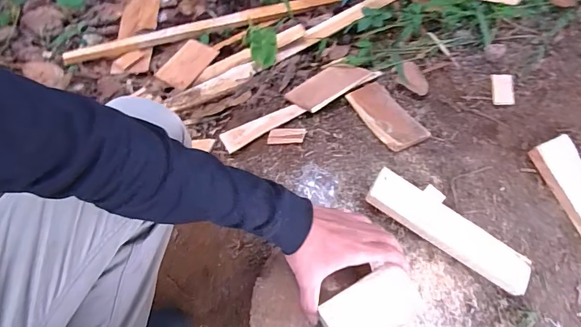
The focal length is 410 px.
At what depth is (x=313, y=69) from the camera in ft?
3.480

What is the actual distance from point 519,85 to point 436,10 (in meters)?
0.280

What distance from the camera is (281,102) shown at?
940mm

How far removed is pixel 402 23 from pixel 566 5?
34.4cm

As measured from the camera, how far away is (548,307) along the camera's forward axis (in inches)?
27.66

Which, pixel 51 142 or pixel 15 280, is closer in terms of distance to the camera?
pixel 51 142

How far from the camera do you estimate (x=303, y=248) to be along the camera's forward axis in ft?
1.595

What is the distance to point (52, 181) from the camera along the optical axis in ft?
1.138

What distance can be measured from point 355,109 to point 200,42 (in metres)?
0.541

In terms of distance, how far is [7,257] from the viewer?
0.437 metres

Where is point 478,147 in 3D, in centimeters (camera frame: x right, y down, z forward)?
(36.1, -3.1, 80.2)

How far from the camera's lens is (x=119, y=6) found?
48.56 inches

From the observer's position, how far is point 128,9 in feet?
4.087

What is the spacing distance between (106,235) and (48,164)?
0.142 meters

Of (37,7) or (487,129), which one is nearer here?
(487,129)

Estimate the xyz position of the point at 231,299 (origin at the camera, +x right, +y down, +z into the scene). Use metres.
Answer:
(-0.098, 0.222, 0.686)

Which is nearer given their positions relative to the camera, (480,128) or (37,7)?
(480,128)

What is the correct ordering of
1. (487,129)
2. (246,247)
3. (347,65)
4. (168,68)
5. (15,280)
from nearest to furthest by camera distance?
(15,280) < (246,247) < (487,129) < (347,65) < (168,68)

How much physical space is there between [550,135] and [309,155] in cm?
45.9

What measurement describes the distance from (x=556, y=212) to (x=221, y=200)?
2.078 ft

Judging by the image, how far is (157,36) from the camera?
115.5 cm

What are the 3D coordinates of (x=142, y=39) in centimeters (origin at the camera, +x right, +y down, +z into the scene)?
(-41.5, -34.6, 114.4)

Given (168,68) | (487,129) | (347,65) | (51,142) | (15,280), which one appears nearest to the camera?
(51,142)
